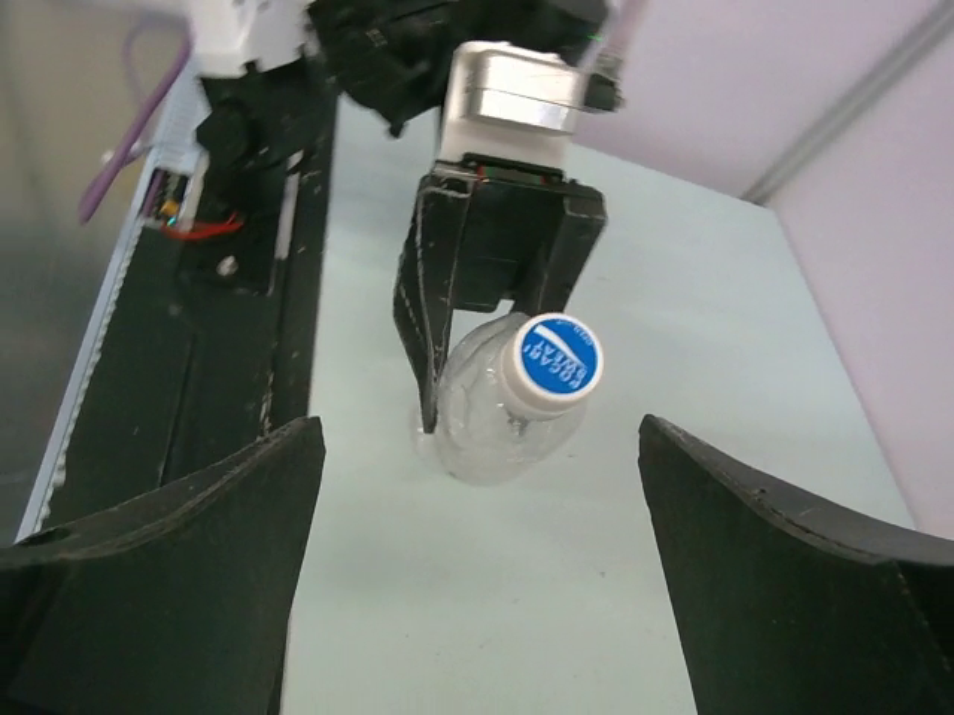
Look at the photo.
fingertips to the labelled bottle located at x=517, y=380 (cm)	3.3
the white cap located at x=552, y=364 approach depth from the fingertips (cm)	2.8
the white cap located at x=552, y=364 left/right of gripper	right
